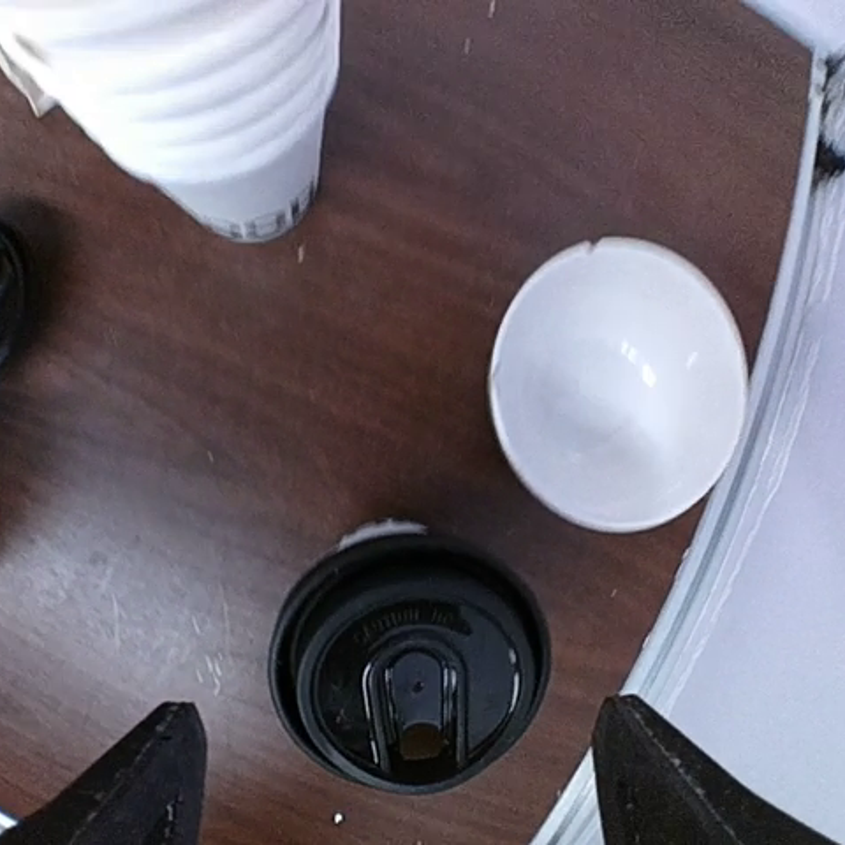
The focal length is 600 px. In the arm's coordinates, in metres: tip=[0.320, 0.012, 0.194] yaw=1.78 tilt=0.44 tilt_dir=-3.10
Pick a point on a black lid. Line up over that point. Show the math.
Black lid: pixel (409, 661)
Where the gripper would land: (380, 619)
Gap right in the picture ≈ 0.008 m
Gap up in the picture ≈ -0.013 m
Picture right, in the arm's axes = (cos(yaw), sin(yaw)) = (cos(1.78), sin(1.78)) = (-0.208, 0.978)
Picture up, in the arm's axes = (-sin(yaw), cos(yaw)) = (-0.978, -0.208)
Move = gap right * picture right + gap up * picture up = 0.008 * (-0.208, 0.978) + (-0.013) * (-0.978, -0.208) = (0.011, 0.011) m
New position = tip + move = (0.320, 0.012) + (0.011, 0.011) = (0.331, 0.023) m
Length of the move = sqrt(0.011^2 + 0.011^2) = 0.016 m
Lined up before the move (within 0.02 m)? 0.016 < 0.02, so yes
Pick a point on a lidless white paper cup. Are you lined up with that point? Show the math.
Lidless white paper cup: pixel (620, 377)
Where the gripper would land: (380, 619)
Gap right in the picture ≈ 0.122 m
Gap up in the picture ≈ 0.075 m
Picture right, in the arm's axes = (cos(yaw), sin(yaw)) = (cos(1.78), sin(1.78)) = (-0.208, 0.978)
Picture up, in the arm's axes = (-sin(yaw), cos(yaw)) = (-0.978, -0.208)
Move = gap right * picture right + gap up * picture up = 0.122 * (-0.208, 0.978) + 0.075 * (-0.978, -0.208) = (-0.099, 0.104) m
New position = tip + move = (0.320, 0.012) + (-0.099, 0.104) = (0.221, 0.116) m
Length of the move = sqrt((-0.099)^2 + 0.104^2) = 0.144 m
Lined up (within 0.02 m)? 0.144 >= 0.02, so no
